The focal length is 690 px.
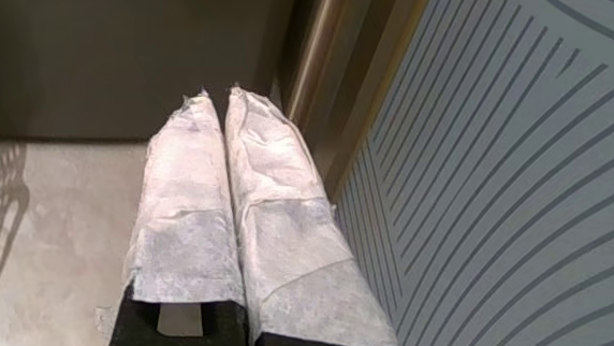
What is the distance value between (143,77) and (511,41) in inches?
23.89

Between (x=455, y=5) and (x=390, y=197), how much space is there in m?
0.132

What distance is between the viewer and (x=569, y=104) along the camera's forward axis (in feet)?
0.938

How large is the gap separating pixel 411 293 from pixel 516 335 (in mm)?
104

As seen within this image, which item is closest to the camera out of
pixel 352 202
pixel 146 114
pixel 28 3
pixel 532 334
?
pixel 532 334

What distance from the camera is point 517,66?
0.320 m

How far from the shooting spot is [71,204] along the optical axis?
877 mm

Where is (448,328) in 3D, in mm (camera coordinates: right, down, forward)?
(70, 79, 377)

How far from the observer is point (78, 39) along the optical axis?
0.785m

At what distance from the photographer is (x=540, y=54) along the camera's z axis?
304mm

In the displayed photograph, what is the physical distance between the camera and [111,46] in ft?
2.637

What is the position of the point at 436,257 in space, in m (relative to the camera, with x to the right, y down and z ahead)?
(0.067, 0.045, 0.392)

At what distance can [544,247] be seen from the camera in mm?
302

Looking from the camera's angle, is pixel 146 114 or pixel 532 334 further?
pixel 146 114

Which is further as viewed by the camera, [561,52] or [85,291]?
[85,291]

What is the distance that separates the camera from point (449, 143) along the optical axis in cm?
38.0

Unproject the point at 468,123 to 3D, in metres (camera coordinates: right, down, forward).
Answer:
(0.077, -0.025, 0.360)

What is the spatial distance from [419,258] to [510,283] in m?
0.091

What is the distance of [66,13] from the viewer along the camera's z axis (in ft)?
2.461

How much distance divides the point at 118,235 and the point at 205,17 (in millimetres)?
298

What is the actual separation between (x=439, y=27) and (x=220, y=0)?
0.440 metres

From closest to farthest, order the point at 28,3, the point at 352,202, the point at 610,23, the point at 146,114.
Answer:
the point at 610,23 → the point at 352,202 → the point at 28,3 → the point at 146,114

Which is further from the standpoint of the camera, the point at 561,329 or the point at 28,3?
the point at 28,3
